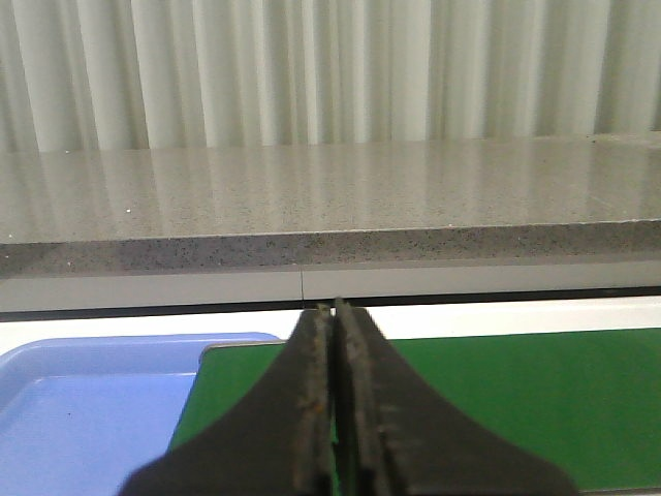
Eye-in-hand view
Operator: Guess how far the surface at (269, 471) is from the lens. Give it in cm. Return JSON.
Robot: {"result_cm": 5.8}
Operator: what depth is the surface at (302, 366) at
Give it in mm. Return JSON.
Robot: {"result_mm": 88}
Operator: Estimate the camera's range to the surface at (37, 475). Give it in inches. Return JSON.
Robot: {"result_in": 14.6}
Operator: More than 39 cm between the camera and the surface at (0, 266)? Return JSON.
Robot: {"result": true}
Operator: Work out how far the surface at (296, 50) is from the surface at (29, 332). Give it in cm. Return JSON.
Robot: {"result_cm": 74.0}
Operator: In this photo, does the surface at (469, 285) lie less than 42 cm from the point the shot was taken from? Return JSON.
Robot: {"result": false}
